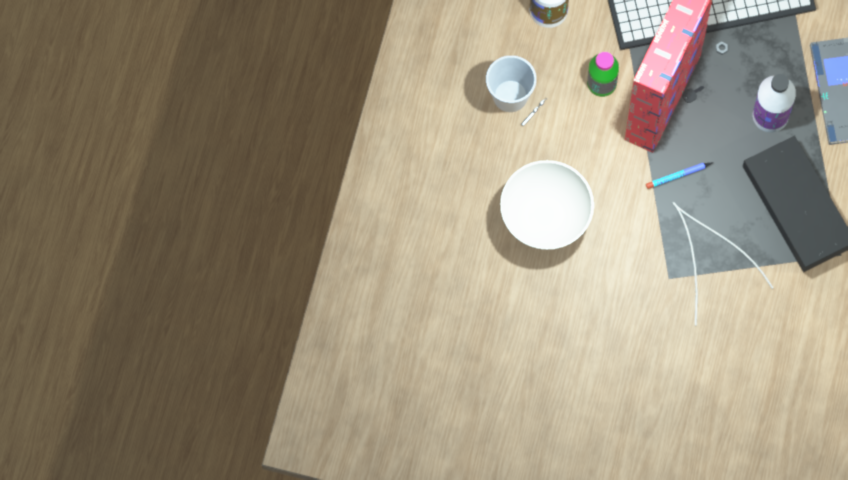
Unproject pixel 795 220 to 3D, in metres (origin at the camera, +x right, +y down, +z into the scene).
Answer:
(0.642, -0.034, 4.946)

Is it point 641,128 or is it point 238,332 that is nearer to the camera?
point 641,128

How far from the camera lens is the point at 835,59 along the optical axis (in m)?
5.056

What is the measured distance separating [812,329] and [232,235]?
1286mm

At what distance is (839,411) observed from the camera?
192.07 inches

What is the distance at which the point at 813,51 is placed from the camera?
5061mm

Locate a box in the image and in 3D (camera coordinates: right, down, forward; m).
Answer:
(666, 71), at (0.403, -0.280, 4.750)

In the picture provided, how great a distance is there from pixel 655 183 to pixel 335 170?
0.905 m

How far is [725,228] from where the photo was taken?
4.980 meters

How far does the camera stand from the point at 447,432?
487.8 cm

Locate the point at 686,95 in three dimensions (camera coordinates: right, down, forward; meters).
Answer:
(0.463, -0.255, 5.052)

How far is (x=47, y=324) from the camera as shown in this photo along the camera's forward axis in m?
5.603

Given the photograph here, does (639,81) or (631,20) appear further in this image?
(631,20)

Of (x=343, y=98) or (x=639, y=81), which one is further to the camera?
(x=343, y=98)

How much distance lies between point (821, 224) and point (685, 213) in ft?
0.774

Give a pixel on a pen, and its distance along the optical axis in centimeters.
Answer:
[677,175], 500.0 centimeters

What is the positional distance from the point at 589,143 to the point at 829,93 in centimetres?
43.2

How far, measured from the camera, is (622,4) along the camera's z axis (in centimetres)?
509.2

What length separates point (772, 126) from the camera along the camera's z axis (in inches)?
196.96
